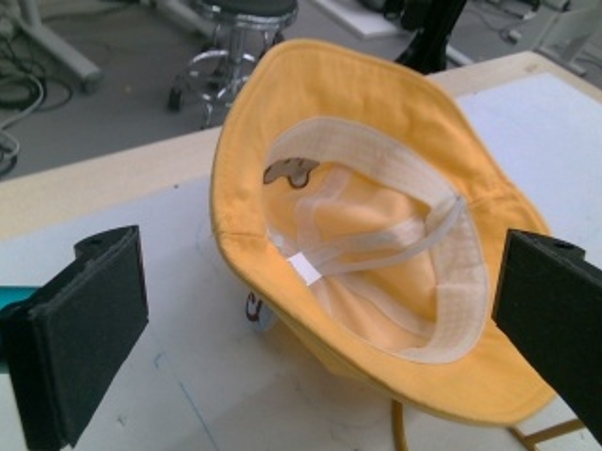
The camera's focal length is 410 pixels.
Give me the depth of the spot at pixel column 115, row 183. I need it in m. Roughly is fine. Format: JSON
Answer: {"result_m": 0.31}
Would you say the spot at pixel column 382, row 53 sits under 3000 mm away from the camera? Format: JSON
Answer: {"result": true}
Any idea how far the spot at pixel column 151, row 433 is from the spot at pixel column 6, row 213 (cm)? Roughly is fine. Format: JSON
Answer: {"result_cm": 19}
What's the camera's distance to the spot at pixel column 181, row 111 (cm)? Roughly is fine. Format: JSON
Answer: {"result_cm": 138}
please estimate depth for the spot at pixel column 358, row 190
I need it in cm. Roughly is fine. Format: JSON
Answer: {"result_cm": 28}
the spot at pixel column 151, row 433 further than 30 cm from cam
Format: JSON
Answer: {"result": false}
